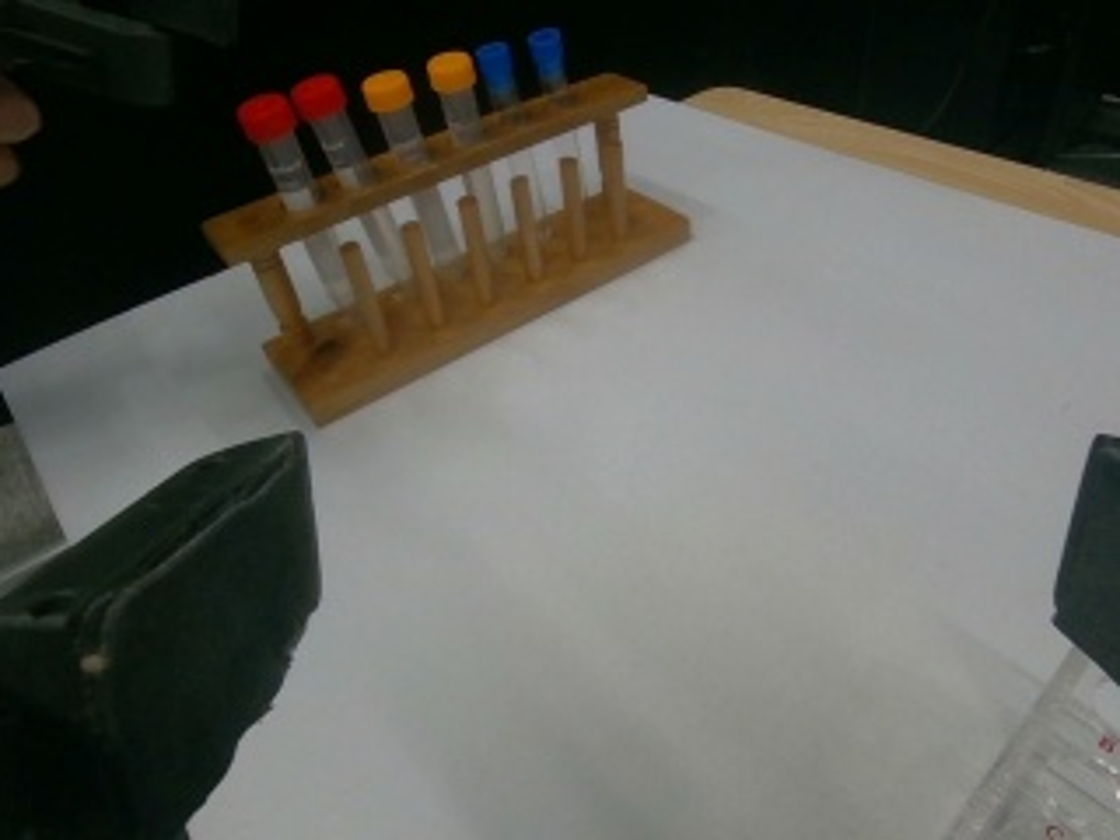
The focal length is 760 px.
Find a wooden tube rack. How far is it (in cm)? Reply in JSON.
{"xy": [355, 355], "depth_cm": 37.6}
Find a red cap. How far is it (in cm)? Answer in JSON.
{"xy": [267, 113], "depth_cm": 31.2}
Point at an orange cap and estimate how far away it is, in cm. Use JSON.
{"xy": [453, 68], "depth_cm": 35.3}
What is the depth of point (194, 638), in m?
0.07
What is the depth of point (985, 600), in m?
0.26
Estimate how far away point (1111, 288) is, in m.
0.38
